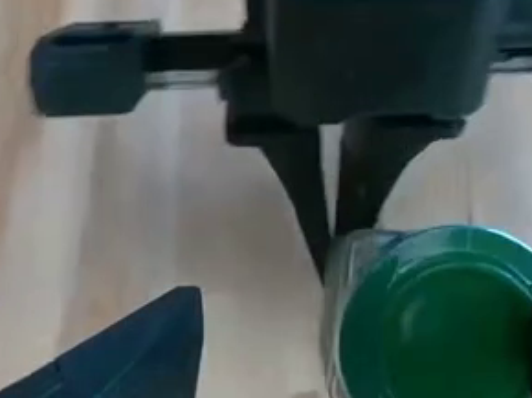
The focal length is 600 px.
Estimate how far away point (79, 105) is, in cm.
16.4
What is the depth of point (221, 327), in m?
0.23
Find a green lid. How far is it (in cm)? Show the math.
Position in the image: (432, 353)
Edges: (339, 334), (527, 356)
Apparent size = sqrt((527 - 339)^2 + (356 - 334)^2) = 189 px
True size ≈ 3.2 cm
Depth = focal length * true size / apparent size = 600 * 3.2 / 189 = 10.2 cm
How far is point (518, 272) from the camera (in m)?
0.10
